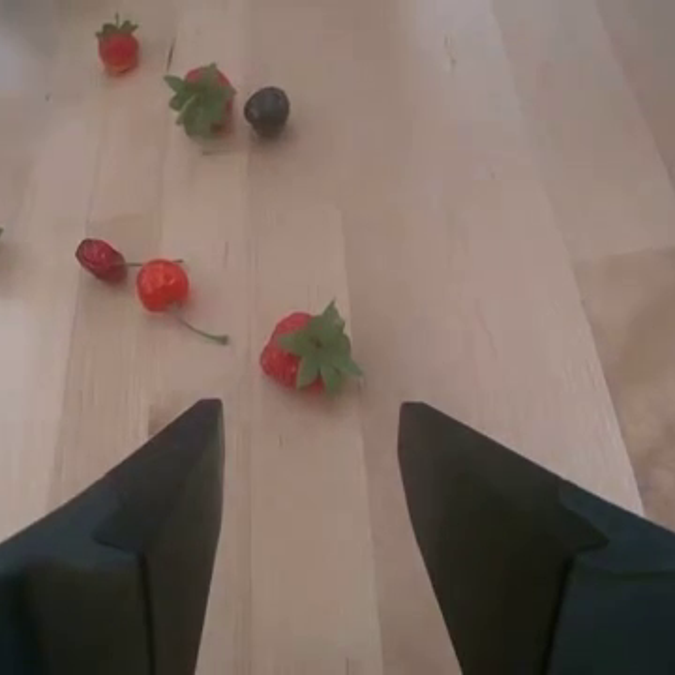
Would you say the strawberry near <306, 362> is wider than 5 centimeters?
Options: Yes | No
No
Moving the dark round fruit near <269, 109> toward the strawberry near <306, 362>: up or down, as seen in the picture?
Options: down | up
down
